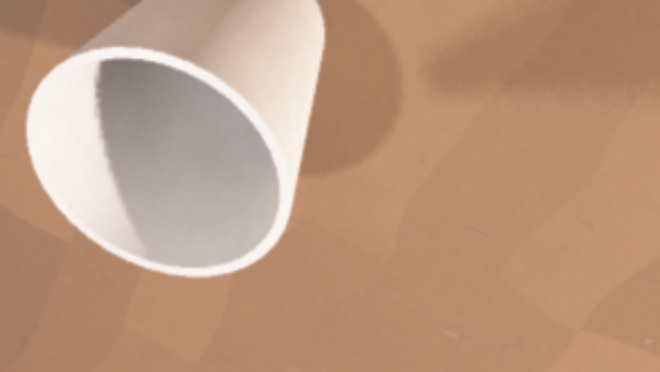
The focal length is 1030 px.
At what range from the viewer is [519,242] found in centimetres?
37.7

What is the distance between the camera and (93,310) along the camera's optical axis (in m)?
0.46

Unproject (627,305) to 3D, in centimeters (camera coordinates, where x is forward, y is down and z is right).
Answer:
(38.3, 4.2, 10.5)

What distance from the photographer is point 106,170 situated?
0.32 metres

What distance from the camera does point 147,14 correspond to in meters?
0.28

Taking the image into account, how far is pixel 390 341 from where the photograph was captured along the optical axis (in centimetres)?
42.5

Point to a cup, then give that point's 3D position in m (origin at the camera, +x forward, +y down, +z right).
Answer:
[176, 134], at (0.341, -0.017, -0.051)

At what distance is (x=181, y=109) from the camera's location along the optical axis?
13.67 inches

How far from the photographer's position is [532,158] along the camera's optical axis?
1.160 feet

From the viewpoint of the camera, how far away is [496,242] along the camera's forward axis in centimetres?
38.0
